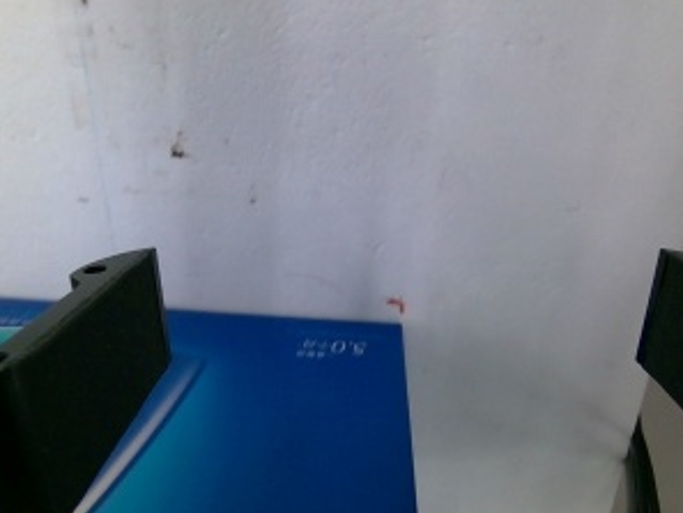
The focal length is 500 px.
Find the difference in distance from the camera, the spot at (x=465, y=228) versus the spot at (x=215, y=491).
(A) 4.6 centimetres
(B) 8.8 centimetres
B

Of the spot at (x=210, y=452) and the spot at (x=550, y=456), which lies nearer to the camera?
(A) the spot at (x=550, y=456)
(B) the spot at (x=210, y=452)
B

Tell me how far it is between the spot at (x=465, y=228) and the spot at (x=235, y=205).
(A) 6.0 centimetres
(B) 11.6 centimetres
B

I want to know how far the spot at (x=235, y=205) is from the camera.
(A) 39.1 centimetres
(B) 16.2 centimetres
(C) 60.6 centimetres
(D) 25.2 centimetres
D

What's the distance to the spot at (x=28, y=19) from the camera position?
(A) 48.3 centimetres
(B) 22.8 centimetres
B

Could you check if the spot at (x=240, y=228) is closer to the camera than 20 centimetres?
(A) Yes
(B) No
B

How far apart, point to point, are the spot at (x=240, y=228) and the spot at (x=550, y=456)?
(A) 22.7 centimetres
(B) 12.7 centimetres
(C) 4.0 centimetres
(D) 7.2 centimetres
A

